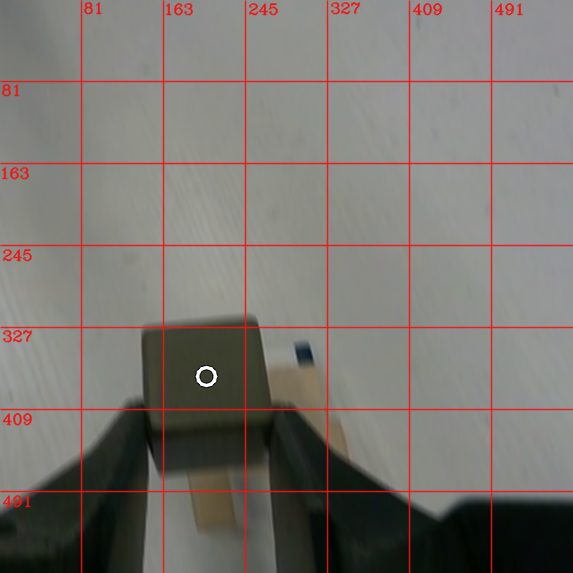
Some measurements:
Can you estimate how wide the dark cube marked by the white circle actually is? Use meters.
0.027
